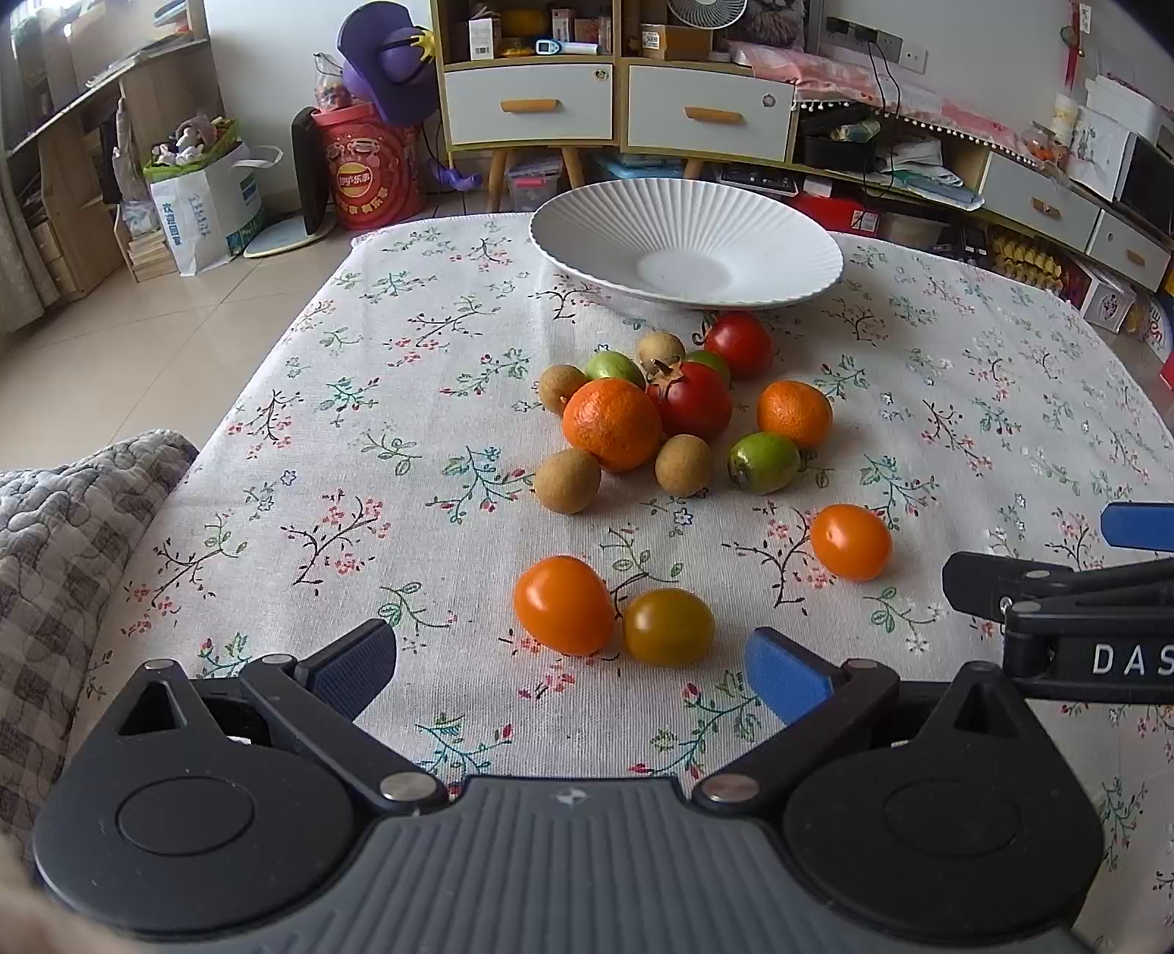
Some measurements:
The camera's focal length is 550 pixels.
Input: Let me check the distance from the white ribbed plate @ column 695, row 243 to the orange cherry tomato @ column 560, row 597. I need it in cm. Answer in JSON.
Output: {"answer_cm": 30.2}
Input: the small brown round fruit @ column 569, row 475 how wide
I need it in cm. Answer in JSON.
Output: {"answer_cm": 2.5}
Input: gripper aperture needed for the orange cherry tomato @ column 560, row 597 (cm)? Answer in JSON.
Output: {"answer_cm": 3.6}
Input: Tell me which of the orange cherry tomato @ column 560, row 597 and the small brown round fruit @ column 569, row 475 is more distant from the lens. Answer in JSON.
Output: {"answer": "small brown round fruit"}
